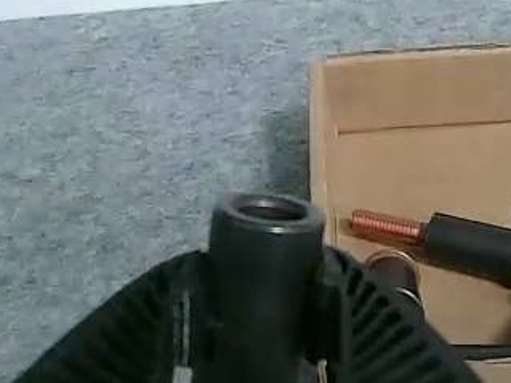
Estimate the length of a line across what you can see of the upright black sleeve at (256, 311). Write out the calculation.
Actual span ≈ 2.0 cm
Edge pixels: (191, 300), (309, 321)
Span in pixels = √((309 - 191)² + (321 - 300)²) = 120 px
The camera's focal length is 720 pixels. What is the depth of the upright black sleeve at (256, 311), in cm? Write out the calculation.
Distance = focal length × actual span / span in pixels = 720 × 2.0 / 120 = 12.0 cm
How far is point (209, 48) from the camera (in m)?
0.409
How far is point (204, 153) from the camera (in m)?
0.332
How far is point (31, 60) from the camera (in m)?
0.410
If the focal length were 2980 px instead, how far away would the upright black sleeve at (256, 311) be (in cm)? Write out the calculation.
Distance = focal length × actual span / span in pixels = 2980 × 2.0 / 120 = 49.7 cm
